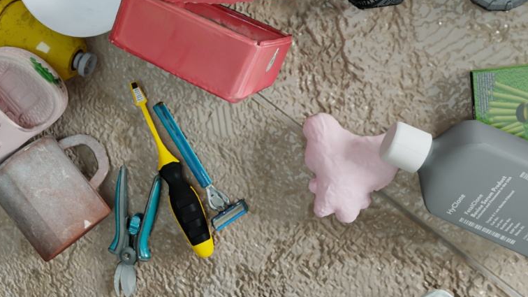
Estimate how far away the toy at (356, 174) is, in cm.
59.5
